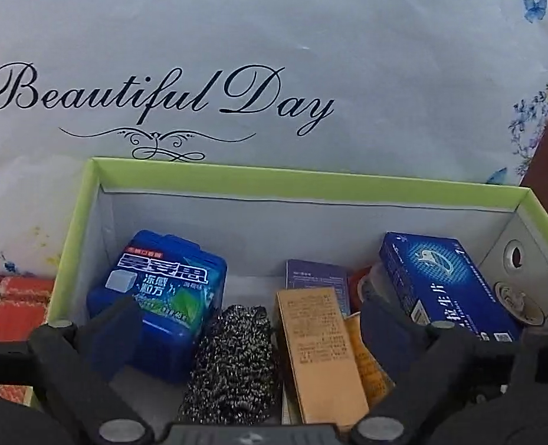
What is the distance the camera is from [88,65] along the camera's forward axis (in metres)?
0.179

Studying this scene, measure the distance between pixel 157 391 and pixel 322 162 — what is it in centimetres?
15.3

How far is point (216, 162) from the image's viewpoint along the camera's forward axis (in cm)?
22.8

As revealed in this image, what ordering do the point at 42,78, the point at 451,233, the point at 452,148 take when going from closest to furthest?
the point at 42,78, the point at 452,148, the point at 451,233

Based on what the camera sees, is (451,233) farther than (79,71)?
Yes

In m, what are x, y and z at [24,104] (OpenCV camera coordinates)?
(-0.122, -0.057, 0.185)

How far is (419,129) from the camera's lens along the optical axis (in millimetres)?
232

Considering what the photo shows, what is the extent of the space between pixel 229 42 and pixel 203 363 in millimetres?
151

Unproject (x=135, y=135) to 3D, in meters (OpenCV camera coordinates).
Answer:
(-0.070, -0.043, 0.210)

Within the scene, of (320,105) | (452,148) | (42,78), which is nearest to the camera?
(42,78)

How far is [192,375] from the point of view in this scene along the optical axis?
20.4 centimetres

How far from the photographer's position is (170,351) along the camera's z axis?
19.4cm

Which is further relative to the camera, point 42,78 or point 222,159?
point 222,159

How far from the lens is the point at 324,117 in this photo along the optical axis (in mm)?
218

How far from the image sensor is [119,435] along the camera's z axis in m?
0.059

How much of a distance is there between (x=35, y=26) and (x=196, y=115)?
0.090 metres

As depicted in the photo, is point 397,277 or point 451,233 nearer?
point 397,277

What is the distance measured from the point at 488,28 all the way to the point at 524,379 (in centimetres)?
19.1

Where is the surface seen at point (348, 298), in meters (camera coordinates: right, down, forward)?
(0.046, 0.047, 0.264)

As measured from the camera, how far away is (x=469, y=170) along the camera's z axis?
258 mm

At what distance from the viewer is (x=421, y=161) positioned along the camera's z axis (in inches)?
9.72

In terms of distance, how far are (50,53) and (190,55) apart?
0.218 ft

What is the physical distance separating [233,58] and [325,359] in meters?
0.146
